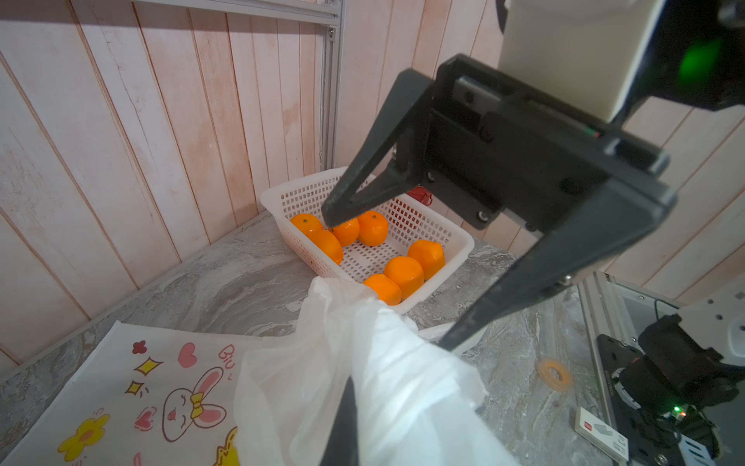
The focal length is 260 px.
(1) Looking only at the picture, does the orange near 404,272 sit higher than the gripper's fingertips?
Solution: yes
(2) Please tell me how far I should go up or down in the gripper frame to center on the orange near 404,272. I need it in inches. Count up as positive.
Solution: -6.6
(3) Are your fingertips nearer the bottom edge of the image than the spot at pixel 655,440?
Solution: no
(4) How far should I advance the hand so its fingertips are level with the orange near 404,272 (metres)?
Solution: 0.317
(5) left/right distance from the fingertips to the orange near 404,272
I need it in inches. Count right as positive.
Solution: 2.7
